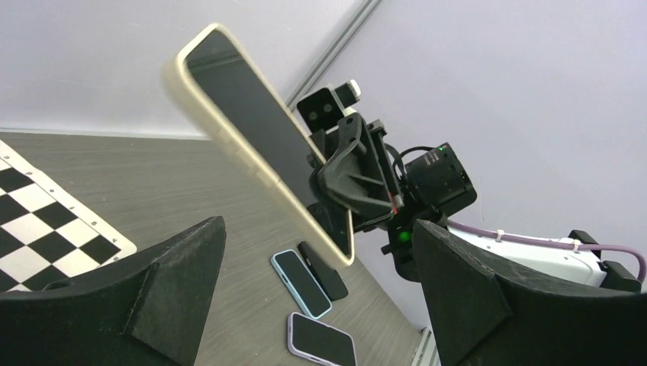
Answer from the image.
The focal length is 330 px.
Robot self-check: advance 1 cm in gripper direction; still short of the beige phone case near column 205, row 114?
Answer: yep
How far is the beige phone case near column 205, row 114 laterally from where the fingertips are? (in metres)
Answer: 0.045 to the left
